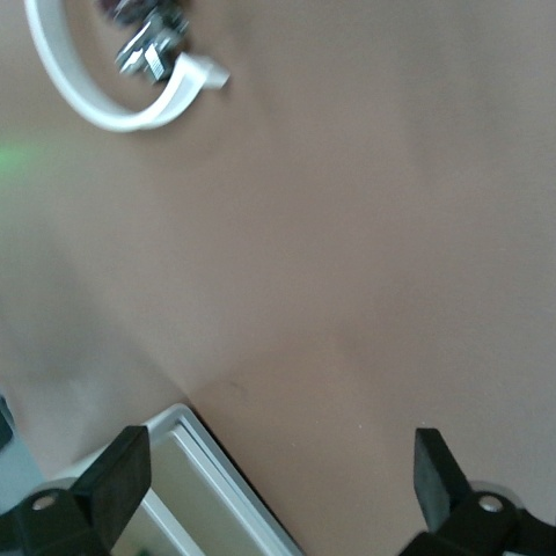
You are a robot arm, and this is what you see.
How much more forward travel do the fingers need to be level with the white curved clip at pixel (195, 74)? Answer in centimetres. 15.2 cm
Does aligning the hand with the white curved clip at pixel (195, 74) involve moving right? no
